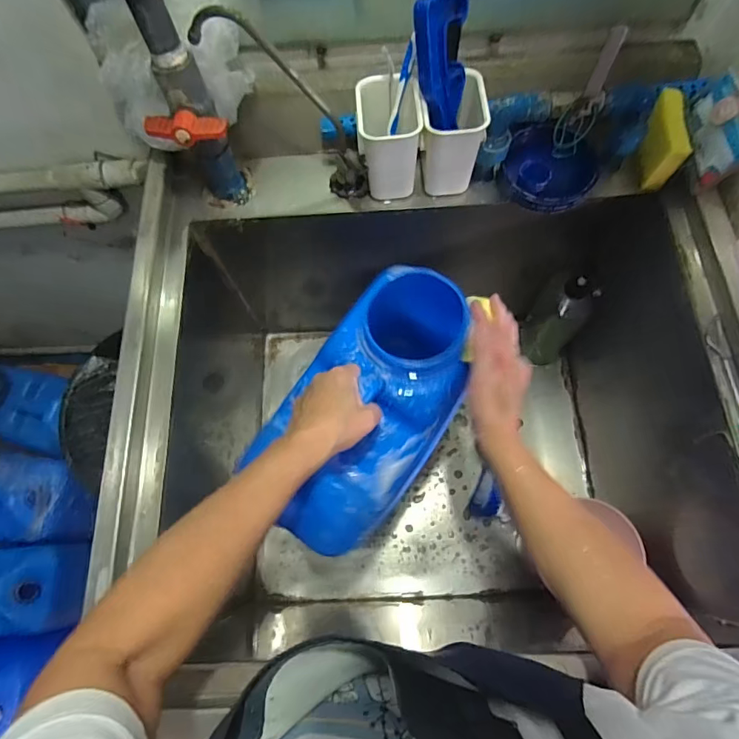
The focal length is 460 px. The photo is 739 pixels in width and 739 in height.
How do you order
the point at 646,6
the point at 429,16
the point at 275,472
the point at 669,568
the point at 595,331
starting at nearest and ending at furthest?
the point at 275,472
the point at 429,16
the point at 646,6
the point at 669,568
the point at 595,331

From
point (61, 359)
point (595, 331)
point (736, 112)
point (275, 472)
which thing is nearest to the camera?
point (275, 472)

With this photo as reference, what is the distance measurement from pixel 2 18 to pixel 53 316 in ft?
2.98

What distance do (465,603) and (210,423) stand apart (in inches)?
22.26

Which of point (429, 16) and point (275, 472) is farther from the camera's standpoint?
point (429, 16)

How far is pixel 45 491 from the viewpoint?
94.1 cm

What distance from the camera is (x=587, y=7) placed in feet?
2.05

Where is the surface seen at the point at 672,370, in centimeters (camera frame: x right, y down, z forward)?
(49.0, 0.2, 74.7)

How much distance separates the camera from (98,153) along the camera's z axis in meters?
0.72

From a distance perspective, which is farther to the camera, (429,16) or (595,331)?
(595,331)

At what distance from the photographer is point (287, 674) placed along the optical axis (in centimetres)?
27.4

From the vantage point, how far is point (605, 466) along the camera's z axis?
0.84 m

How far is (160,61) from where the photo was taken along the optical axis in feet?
1.51

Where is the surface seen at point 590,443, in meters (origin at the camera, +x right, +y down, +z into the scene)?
(0.410, 0.138, 0.857)

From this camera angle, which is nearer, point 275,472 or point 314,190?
point 275,472

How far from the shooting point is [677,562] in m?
0.62

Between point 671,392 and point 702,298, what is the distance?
267 millimetres

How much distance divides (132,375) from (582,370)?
764 mm

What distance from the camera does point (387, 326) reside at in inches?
26.58

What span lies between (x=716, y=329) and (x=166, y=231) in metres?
0.66

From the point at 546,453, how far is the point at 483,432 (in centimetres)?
46.7

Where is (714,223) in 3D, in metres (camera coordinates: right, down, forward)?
(0.400, -0.170, 0.536)

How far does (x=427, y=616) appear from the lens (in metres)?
0.78
